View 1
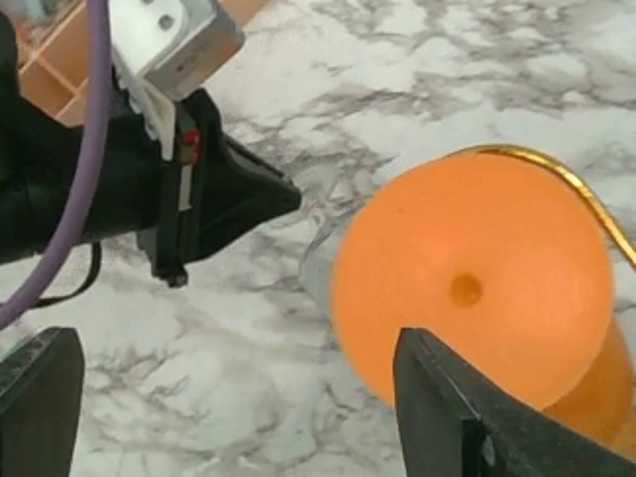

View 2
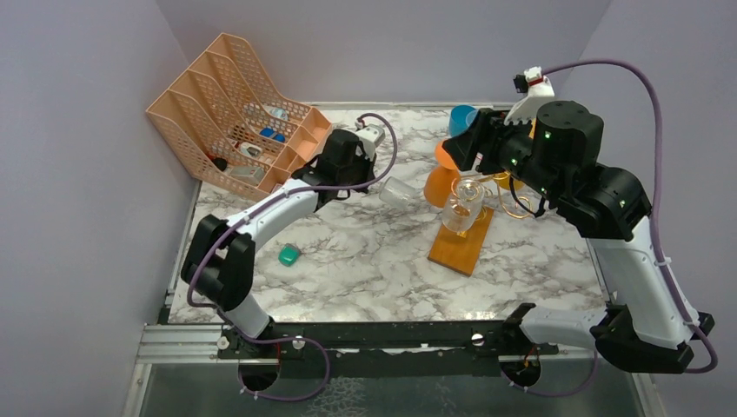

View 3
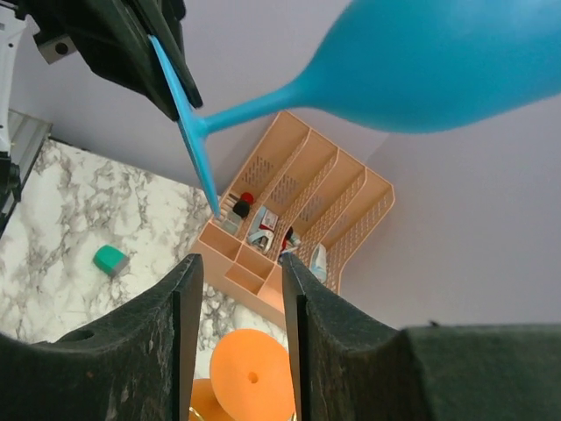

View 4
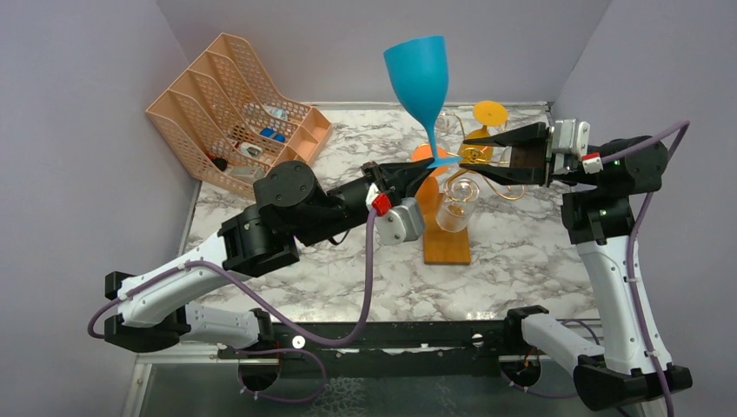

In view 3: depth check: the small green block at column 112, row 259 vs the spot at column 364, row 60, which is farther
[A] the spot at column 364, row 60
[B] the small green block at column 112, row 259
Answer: B
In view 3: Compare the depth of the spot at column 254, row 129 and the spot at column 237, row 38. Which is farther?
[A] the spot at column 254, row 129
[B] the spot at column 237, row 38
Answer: A
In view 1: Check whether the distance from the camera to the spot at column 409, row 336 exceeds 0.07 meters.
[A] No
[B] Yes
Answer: B
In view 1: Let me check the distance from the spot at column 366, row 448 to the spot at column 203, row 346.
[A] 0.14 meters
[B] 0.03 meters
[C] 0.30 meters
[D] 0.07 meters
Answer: A
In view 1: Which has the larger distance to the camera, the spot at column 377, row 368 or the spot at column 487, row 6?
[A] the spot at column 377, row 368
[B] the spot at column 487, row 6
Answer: B
